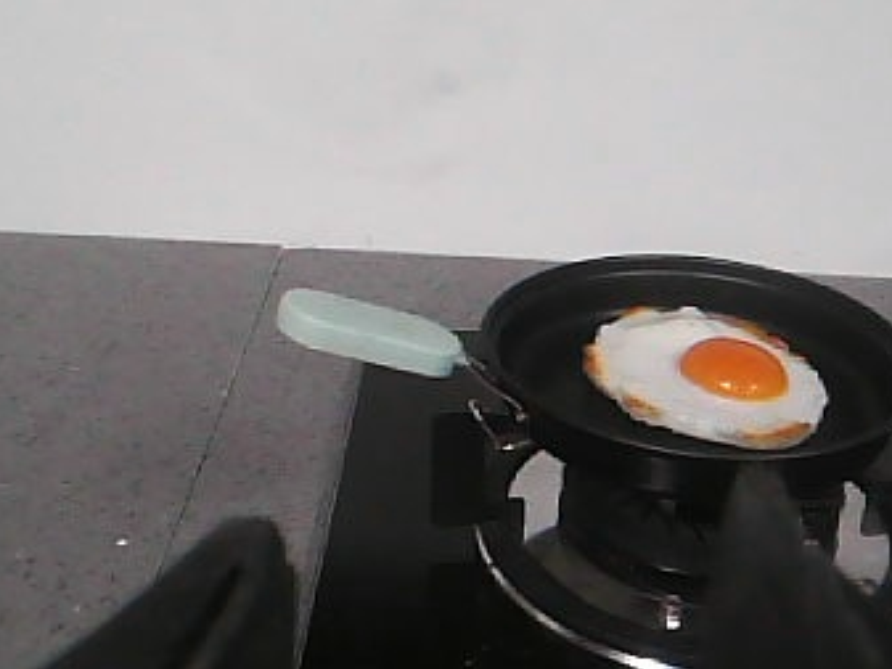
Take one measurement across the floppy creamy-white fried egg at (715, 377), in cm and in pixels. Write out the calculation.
True size ≈ 9.4 cm
Endpoints: (590, 343), (824, 408)
Size in the image = √((824 − 590)² + (408 − 343)²) = 243 px
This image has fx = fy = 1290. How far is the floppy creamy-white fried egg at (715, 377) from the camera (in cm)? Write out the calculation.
Distance = focal length × true size / size in the image = 1290 × 9.4 / 243 = 49.9 cm
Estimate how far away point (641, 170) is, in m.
0.742
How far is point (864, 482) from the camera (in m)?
0.537
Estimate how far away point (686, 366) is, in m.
0.492
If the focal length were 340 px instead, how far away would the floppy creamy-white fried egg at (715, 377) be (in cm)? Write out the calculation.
Distance = focal length × true size / size in the image = 340 × 9.4 / 243 = 13.2 cm
